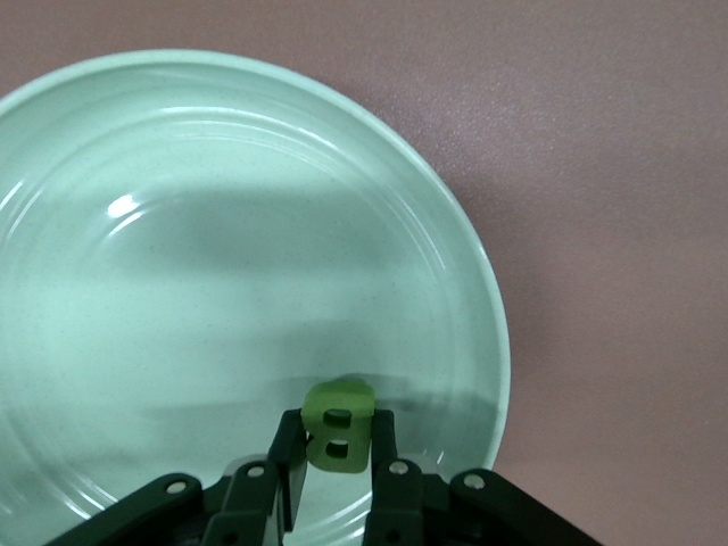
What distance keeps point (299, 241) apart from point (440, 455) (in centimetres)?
9.1

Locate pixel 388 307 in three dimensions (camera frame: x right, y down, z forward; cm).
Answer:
(0.8, 1.2, 15.5)

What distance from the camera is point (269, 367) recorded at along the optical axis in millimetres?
162

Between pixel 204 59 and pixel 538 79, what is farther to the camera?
pixel 538 79

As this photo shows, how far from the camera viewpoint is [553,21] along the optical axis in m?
0.137

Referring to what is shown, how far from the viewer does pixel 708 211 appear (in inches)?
5.81

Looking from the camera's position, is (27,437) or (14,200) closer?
(14,200)

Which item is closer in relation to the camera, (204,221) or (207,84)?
(207,84)

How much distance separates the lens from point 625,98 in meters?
0.141

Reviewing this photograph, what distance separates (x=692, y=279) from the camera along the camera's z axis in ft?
0.501

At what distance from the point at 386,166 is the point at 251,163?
1.79 inches

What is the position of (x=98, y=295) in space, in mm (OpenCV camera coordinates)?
(-97, 7, 158)

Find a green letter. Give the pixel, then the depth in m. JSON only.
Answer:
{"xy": [337, 427], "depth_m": 0.146}

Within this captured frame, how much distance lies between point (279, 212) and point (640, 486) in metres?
0.173

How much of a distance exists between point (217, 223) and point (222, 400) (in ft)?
0.220

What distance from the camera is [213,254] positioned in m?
0.154

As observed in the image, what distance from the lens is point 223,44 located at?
14.2cm

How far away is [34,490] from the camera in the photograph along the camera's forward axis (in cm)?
16.4
